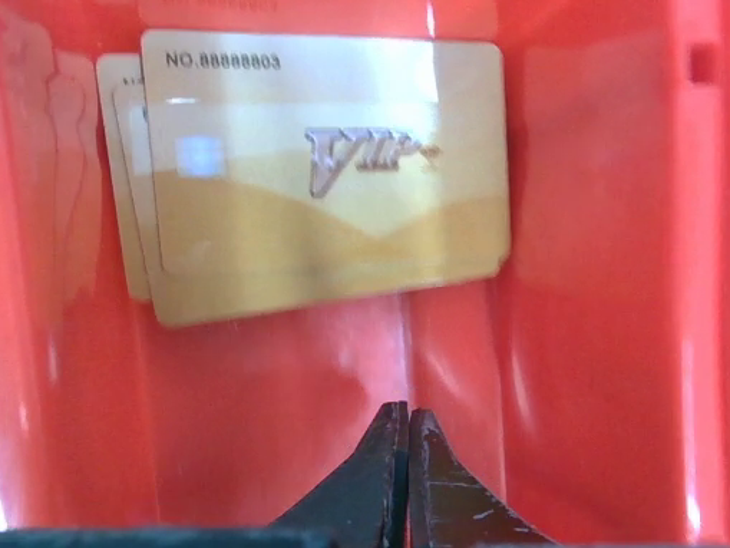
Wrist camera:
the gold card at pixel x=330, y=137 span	84mm
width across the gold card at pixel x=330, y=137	60mm
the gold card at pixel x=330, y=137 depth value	145mm
